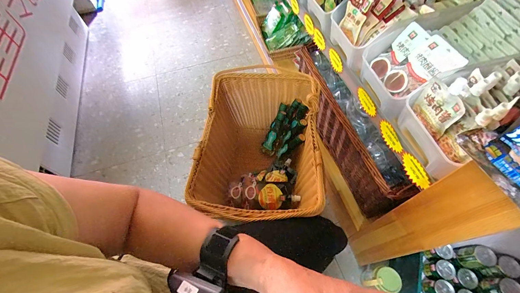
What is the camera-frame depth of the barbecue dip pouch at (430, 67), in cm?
53.6
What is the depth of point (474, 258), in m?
0.602
